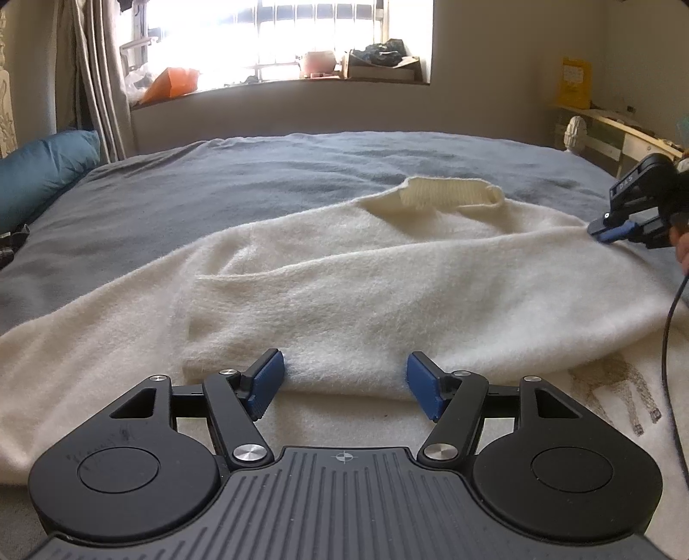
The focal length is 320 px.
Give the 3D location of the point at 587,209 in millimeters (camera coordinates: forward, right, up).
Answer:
(403, 389, 122)

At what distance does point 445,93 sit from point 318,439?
1.600 metres

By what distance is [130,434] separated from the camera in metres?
0.062

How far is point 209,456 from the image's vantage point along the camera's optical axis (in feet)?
0.199

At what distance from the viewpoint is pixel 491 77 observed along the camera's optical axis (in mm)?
1240

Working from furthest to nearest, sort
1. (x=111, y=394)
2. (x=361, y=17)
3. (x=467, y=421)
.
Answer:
1. (x=361, y=17)
2. (x=111, y=394)
3. (x=467, y=421)

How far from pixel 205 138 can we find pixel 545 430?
1579 mm

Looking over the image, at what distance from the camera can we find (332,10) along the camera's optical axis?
1530mm

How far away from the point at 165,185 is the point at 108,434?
0.507 m

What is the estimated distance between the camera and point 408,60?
4.378 feet

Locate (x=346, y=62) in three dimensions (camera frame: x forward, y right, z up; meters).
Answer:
(1.304, 0.002, 1.081)

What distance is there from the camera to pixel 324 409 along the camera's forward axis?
0.490 ft

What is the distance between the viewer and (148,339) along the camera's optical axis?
0.585 ft

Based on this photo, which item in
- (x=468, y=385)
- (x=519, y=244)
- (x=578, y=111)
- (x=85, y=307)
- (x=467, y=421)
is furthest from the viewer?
(x=578, y=111)

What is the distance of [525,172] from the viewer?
52.7cm

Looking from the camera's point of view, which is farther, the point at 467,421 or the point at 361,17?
the point at 361,17

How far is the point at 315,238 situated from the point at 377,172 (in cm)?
23.3

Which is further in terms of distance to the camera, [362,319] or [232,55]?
[232,55]

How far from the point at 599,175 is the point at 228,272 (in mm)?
893

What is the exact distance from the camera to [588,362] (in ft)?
0.548

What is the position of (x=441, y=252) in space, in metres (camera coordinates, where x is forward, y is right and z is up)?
(0.243, 0.074, 0.025)

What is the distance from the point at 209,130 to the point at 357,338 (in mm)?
1465
